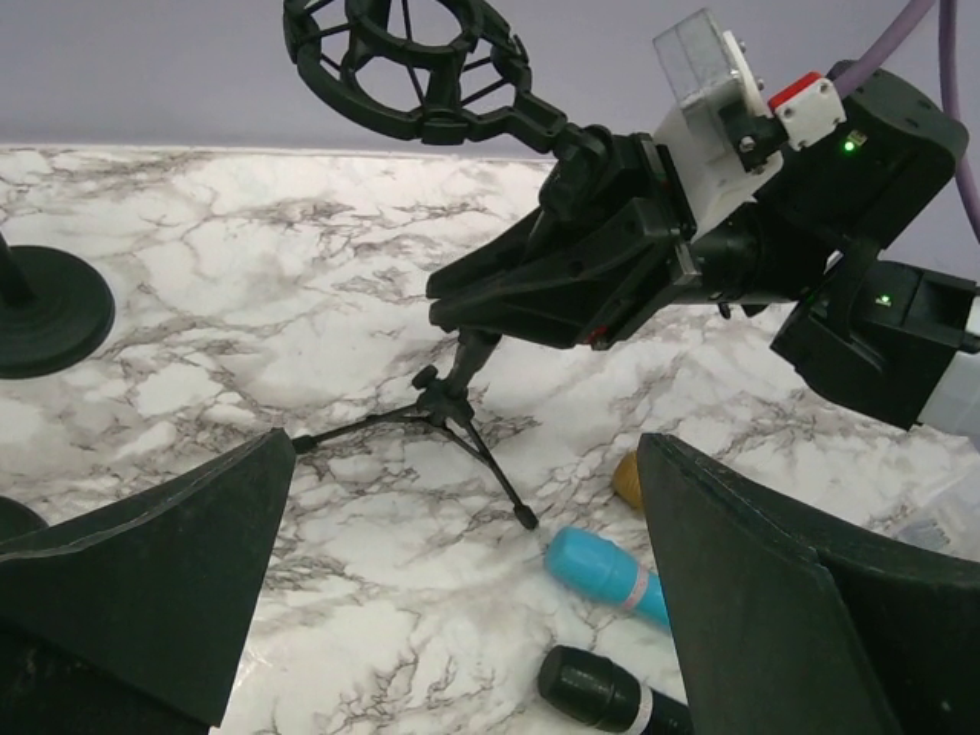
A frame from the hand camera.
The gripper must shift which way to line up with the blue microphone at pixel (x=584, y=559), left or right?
Right
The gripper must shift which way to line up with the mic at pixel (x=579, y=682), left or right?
Right
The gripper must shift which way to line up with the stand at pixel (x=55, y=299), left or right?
Left
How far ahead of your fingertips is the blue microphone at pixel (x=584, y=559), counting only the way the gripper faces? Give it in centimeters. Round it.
Roughly 10 centimeters
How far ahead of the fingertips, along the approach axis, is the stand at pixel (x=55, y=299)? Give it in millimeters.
Roughly 239 millimeters
